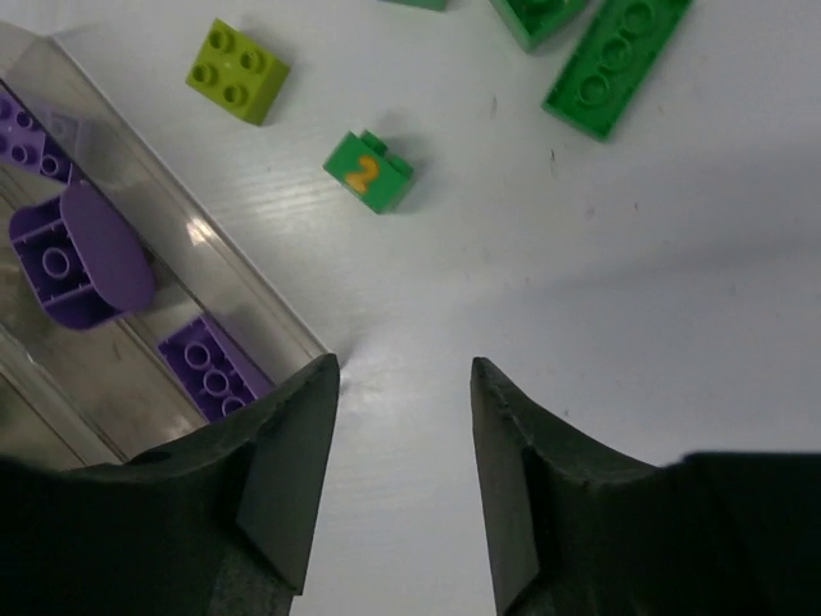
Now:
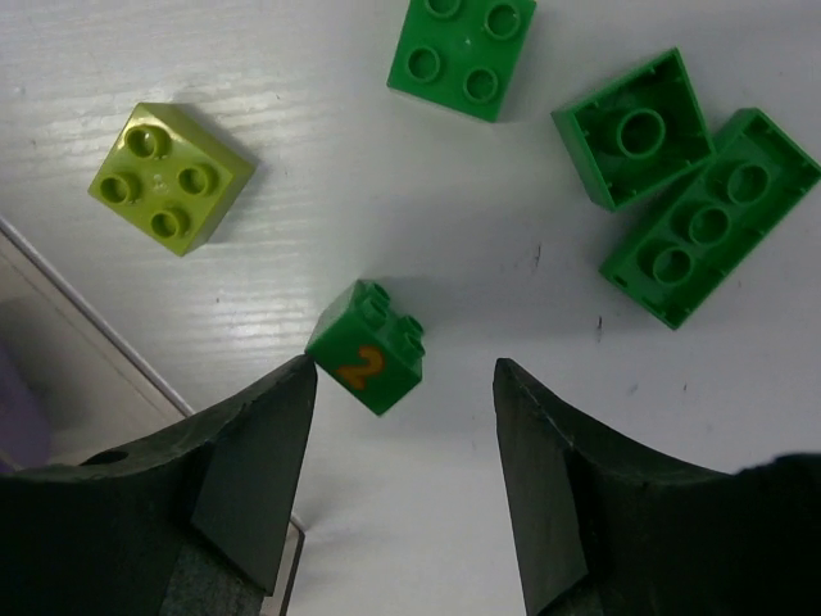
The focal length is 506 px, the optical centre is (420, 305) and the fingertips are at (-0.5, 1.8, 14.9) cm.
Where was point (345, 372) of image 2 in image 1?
[351, 179]
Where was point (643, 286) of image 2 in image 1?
[576, 113]
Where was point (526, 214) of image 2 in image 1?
[480, 75]
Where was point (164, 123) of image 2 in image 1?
[231, 27]
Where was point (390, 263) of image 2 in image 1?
[386, 123]
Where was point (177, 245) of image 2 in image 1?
[239, 110]
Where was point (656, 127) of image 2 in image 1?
out of view
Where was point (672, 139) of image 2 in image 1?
out of view
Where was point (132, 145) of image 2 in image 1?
[212, 41]
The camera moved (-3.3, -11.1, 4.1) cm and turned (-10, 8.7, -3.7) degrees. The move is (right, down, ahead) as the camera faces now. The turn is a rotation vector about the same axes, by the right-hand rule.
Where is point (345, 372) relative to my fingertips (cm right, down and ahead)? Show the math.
In image 1: (351, 179)
Lens distortion: small
Corrected for the turn = (351, 179) rotated by (10, -8.7, 3.7) degrees = (275, 66)
Shift in y = 66 - 372 = -306 px
Pixels from centre = 66 - 305 = -239 px
Depth = (focal length * move down - pixels from centre * move ahead) / shift = (506 * (-11.1) - (-239) * 4.1) / (-306) = (-5616.6 - (-979.9)) / (-306) = -4636.7 / (-306) = 15.2 cm
Right of the camera = (x - centre x) * depth / focal length = (345 - 420) * 15.2 / 506 = -2.3 cm
Down from the camera = (y - centre y) * depth / focal length = (372 - 305) * 15.2 / 506 = 2.0 cm
From the fingertips = (right, down, depth) - fingertips = (-2.3, 2.0, 15.2) - (-0.5, 1.8, 14.9) = (-1.8, 0.2, 0.3) cm
Between the fingers? yes
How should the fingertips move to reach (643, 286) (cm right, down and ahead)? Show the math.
In image 1: (576, 113)
Lens distortion: small
Corrected for the turn = (576, 113) rotated by (10, -8.7, 3.7) degrees = (520, 22)
Shift in y = 22 - 286 = -264 px
Pixels from centre = 22 - 305 = -283 px
Depth = (focal length * move down - pixels from centre * move ahead) / shift = (506 * (-11.1) - (-283) * 4.1) / (-264) = (-5616.6 - (-1160.3)) / (-264) = -4456.3 / (-264) = 16.9 cm
Right of the camera = (x - centre x) * depth / focal length = (643 - 420) * 16.9 / 506 = 7.4 cm
Down from the camera = (y - centre y) * depth / focal length = (286 - 305) * 16.9 / 506 = -0.6 cm
From the fingertips = (right, down, depth) - fingertips = (7.4, -0.6, 16.9) - (-0.5, 1.8, 14.9) = (7.9, -2.4, 2.0) cm
Between the fingers? no
